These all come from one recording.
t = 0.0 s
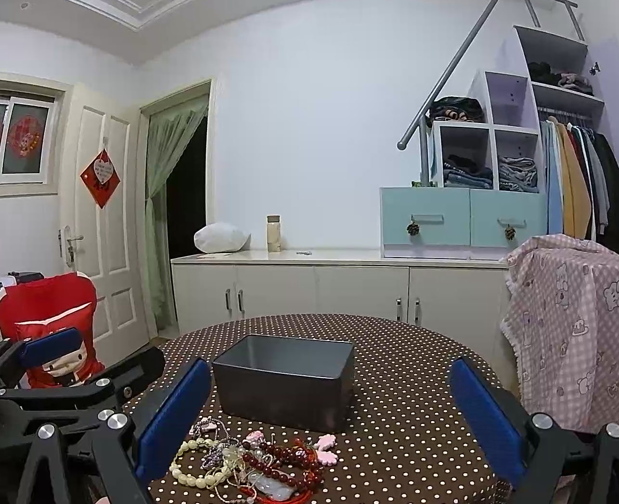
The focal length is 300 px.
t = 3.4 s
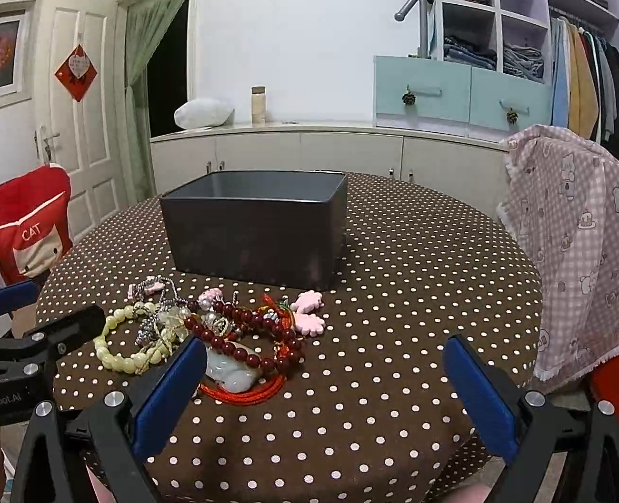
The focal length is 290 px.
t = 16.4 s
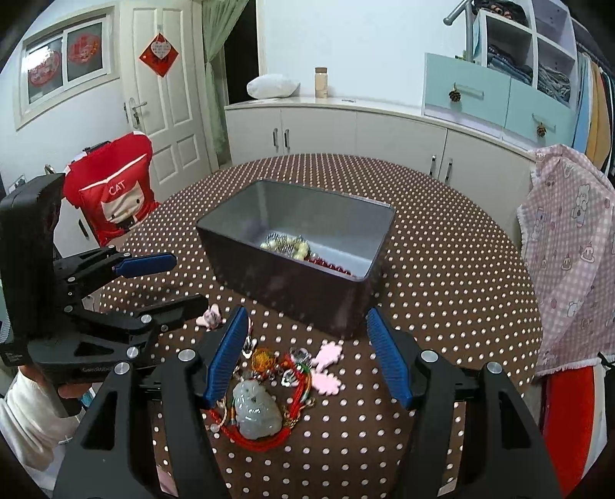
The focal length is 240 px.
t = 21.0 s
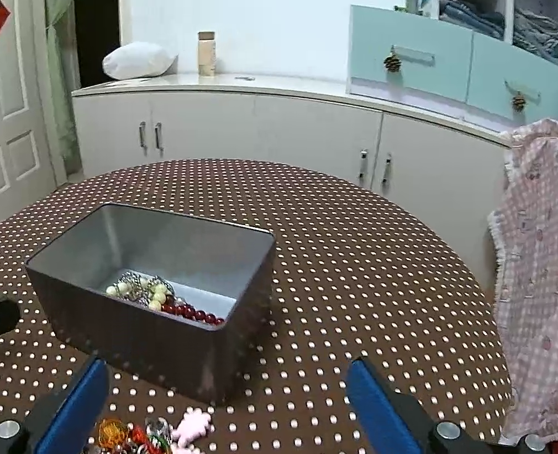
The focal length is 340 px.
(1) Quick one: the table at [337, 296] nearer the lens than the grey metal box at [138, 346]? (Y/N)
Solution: N
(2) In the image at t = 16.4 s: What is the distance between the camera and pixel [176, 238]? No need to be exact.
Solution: approx. 27 centimeters
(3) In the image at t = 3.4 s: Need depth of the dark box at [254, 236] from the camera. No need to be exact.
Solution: approx. 21 centimeters
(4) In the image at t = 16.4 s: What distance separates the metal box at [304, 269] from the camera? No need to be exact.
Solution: approx. 14 centimeters
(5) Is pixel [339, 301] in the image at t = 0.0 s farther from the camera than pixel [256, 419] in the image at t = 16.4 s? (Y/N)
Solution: Y
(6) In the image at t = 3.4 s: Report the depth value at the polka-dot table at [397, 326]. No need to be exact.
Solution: approx. 18 centimeters
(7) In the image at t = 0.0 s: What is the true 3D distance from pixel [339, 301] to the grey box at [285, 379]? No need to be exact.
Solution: approx. 92 centimeters
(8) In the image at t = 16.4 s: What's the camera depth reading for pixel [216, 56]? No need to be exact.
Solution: approx. 165 centimeters
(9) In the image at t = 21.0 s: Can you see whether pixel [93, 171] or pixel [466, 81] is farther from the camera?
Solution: pixel [93, 171]
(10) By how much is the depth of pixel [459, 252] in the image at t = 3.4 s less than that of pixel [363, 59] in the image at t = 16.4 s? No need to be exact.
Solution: 74 centimeters
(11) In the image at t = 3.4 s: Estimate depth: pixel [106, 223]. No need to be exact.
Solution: approx. 36 centimeters
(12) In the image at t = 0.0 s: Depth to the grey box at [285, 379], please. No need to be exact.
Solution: approx. 27 centimeters
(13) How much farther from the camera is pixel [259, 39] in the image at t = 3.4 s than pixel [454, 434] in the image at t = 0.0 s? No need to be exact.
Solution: 106 centimeters
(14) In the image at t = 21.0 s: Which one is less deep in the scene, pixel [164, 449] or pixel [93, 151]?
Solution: pixel [164, 449]
